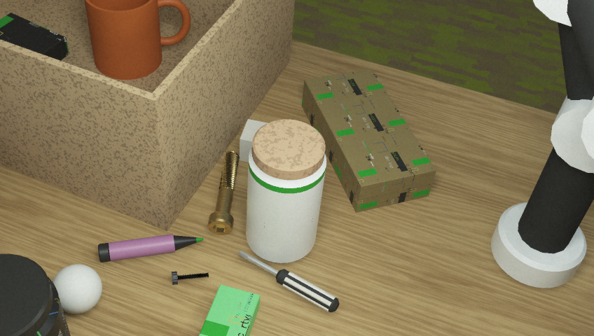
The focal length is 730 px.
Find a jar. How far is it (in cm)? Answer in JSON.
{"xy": [284, 190], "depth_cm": 61.5}
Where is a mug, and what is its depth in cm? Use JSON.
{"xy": [130, 35], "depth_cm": 81.5}
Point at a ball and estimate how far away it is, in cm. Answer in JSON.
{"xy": [78, 288], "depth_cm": 61.7}
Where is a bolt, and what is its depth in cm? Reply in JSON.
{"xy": [181, 277], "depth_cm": 67.0}
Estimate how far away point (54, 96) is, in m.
0.641
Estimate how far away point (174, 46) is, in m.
0.909
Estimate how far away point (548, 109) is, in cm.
223.5
